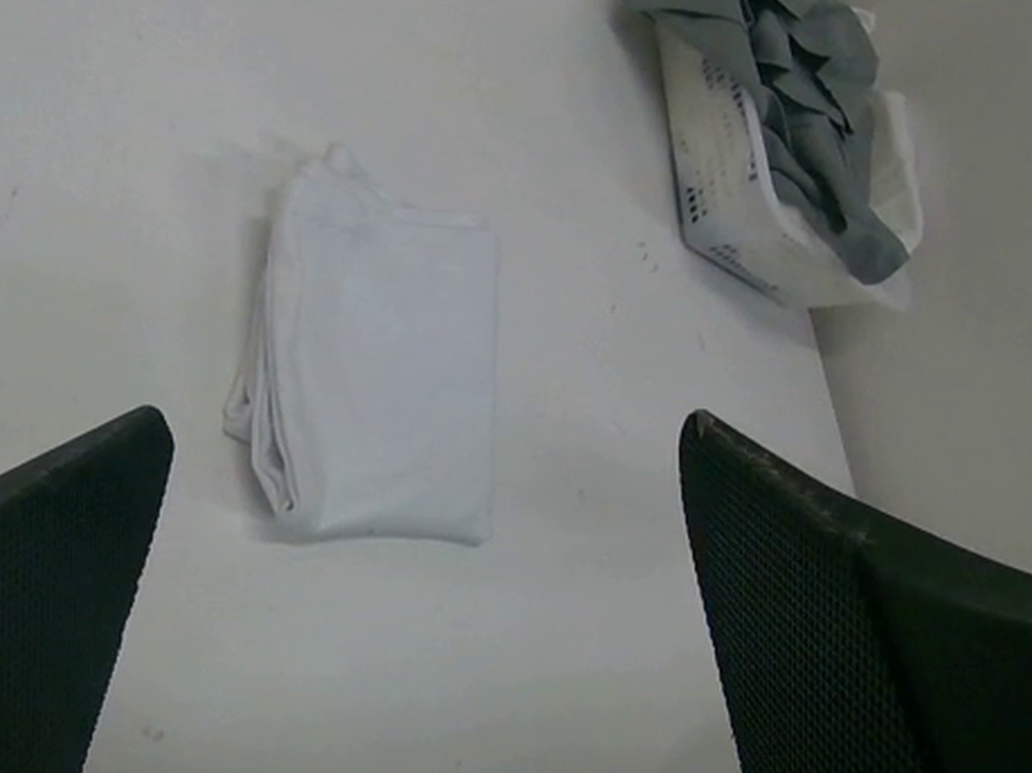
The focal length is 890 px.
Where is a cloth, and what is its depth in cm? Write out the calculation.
Position in the image: (360, 398)
Edge pixels: (356, 535), (366, 173)
Apparent span = √((366 - 356)² + (535 - 173)²) = 362 px
Physical span ≈ 19.6 cm
Depth = focal length × physical span / apparent span = 890 × 19.6 / 362 = 48.2 cm
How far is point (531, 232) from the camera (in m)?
0.626
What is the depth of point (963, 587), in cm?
7.7
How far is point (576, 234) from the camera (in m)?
0.666
